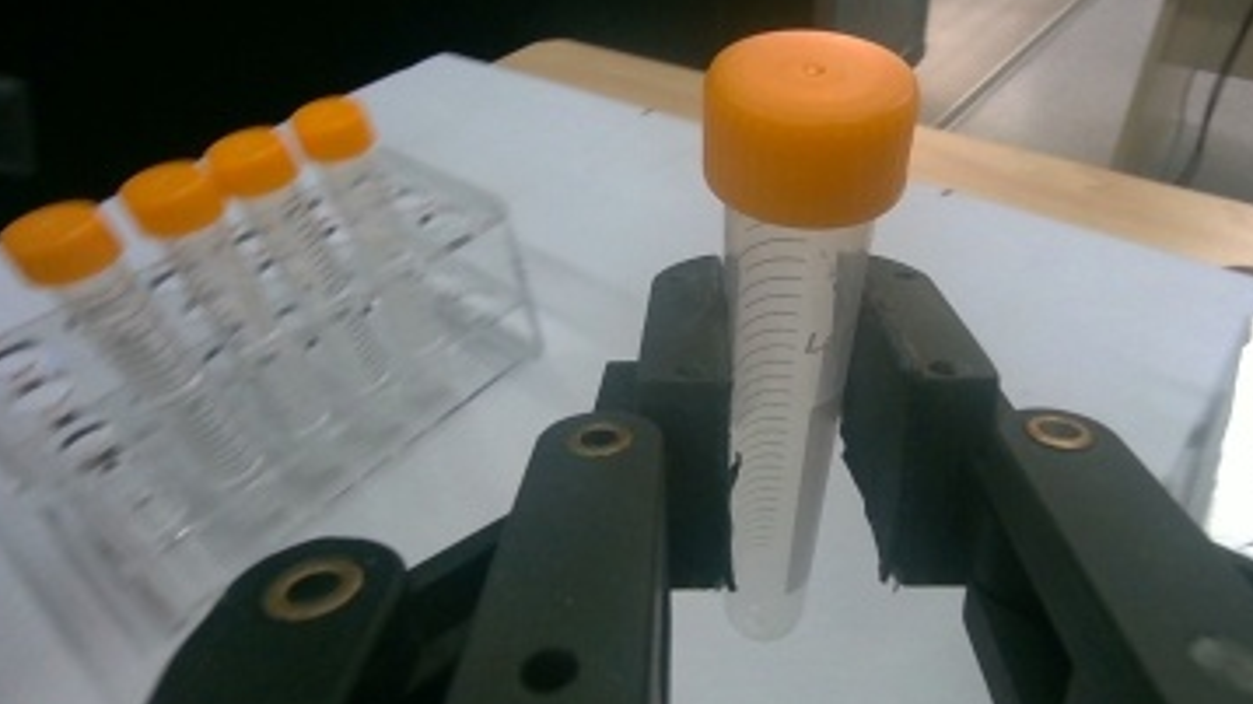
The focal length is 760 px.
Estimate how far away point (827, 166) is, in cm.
6.5
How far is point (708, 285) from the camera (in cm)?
8.8
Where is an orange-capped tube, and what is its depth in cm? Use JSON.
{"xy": [810, 92], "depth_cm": 6.5}
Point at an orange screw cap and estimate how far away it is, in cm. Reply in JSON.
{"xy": [173, 197], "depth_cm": 18.9}
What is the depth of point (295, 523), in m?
0.256
